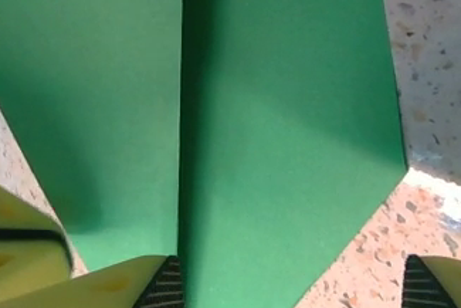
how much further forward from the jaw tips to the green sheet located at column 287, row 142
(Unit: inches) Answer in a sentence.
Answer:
To be level with the green sheet located at column 287, row 142, the gripper must still advance 1.4 in.
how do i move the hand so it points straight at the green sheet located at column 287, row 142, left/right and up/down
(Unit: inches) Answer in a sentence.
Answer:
The horizontal and vertical correction to target the green sheet located at column 287, row 142 is 0.0 in left and 0.2 in up.
